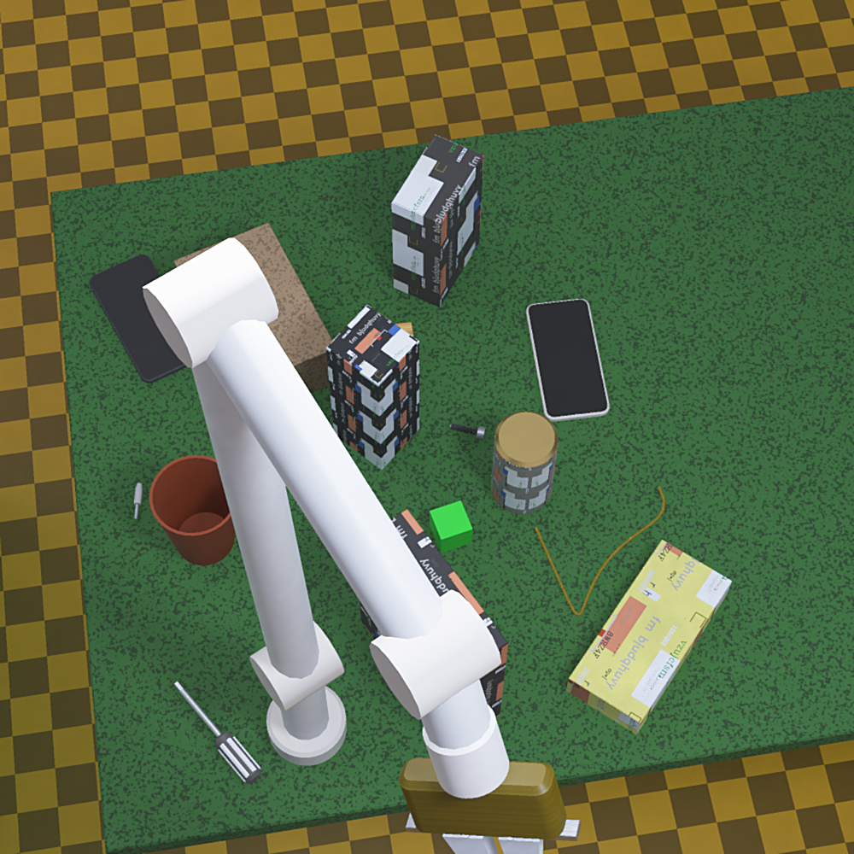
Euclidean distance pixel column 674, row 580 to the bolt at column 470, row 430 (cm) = 28
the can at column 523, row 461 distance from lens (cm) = 189
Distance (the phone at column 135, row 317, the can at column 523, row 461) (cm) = 51
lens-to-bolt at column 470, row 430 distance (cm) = 203
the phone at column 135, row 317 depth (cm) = 210
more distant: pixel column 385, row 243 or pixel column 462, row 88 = pixel column 462, row 88
